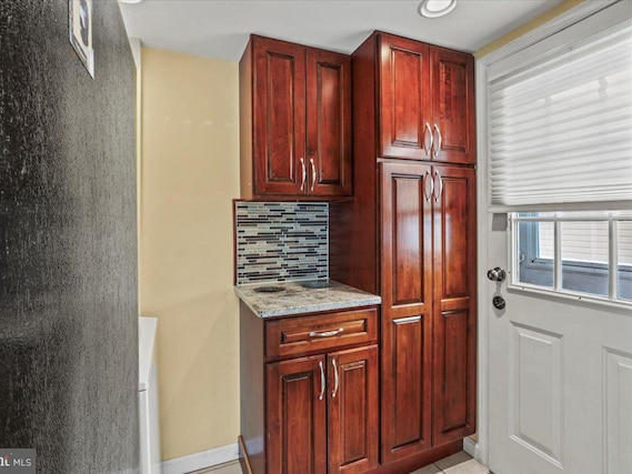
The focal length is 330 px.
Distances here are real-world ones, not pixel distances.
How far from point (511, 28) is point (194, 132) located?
1.84 meters

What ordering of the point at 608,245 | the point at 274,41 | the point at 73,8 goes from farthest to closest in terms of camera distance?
the point at 274,41, the point at 608,245, the point at 73,8

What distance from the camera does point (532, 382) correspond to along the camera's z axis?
5.68 feet

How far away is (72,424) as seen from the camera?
458 millimetres

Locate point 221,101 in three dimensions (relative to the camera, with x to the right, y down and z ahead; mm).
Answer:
(-590, -845, 2083)

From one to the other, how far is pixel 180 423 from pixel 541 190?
235cm

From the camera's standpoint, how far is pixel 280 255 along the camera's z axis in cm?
224

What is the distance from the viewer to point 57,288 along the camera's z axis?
0.42 m

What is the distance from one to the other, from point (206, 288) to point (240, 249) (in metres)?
0.32

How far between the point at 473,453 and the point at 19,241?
97.6 inches

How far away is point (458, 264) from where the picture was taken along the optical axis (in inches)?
78.9

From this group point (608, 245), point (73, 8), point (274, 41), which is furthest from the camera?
point (274, 41)

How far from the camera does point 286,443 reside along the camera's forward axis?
5.18 ft

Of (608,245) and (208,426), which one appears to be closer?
(608,245)

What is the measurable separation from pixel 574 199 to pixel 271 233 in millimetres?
1636

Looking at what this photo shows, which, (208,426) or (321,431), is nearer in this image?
(321,431)

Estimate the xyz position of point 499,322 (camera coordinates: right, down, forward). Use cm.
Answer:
(105, 49, 192)

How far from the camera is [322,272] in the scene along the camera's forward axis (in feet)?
7.73

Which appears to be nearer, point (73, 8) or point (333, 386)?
point (73, 8)

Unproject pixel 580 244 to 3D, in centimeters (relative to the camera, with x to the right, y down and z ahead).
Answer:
(123, 4, 156)

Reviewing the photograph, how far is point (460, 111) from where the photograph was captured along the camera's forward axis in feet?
6.57

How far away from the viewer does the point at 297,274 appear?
2.29m

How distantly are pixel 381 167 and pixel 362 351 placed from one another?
38.5 inches
